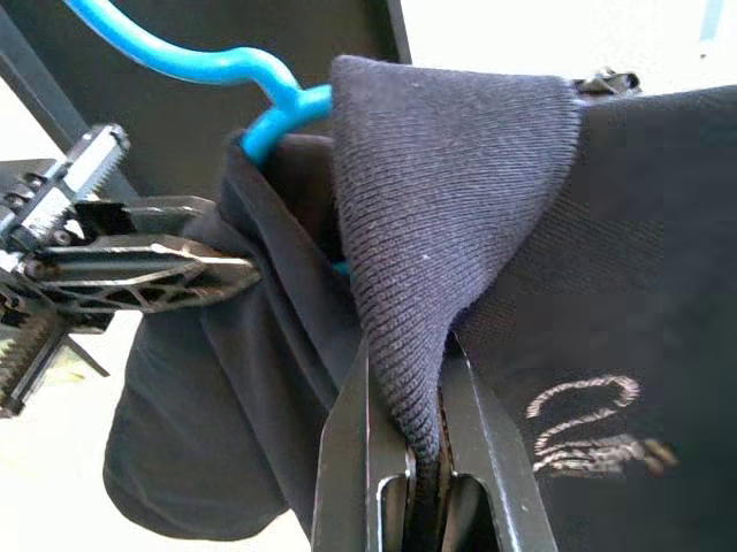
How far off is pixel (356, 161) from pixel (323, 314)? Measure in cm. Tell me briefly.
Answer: Best guess: 5.7cm.
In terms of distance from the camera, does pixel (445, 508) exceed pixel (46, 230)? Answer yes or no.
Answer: no
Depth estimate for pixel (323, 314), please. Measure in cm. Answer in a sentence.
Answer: Pixel (323, 314) sits about 11.9cm away.
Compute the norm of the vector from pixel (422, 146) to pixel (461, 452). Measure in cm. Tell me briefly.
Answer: Approximately 4.7cm.
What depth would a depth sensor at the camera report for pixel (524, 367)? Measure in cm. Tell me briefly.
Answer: Roughly 11.5cm.
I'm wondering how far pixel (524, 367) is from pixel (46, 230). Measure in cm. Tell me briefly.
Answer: Roughly 15.5cm in a straight line.
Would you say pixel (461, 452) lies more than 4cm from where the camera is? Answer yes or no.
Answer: yes
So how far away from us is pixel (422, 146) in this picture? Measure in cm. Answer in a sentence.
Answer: The camera is 7.5cm from pixel (422, 146).
